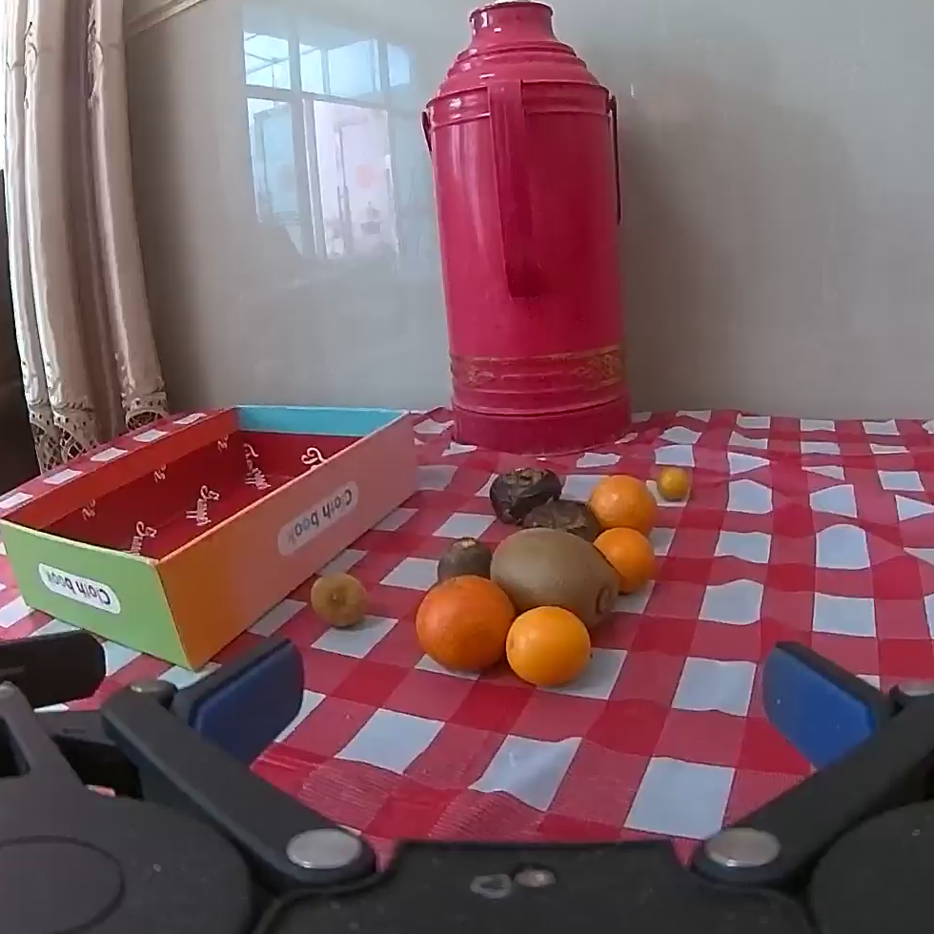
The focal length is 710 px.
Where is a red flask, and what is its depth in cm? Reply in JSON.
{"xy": [518, 121], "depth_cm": 43.1}
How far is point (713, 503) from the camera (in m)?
0.437
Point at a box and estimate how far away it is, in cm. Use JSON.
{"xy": [317, 478], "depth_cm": 37.9}
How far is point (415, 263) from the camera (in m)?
0.698
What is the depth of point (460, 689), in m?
0.281
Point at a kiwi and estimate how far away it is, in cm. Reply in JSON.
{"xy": [540, 564], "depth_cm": 30.0}
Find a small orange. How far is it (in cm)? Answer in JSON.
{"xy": [545, 641], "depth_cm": 27.1}
